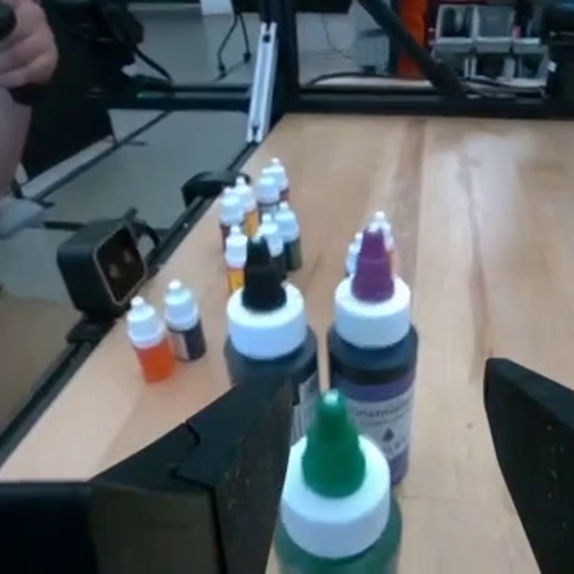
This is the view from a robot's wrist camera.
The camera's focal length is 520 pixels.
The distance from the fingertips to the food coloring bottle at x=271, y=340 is seventy-three millimetres.
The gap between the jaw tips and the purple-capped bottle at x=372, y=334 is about sixty-eight millimetres.
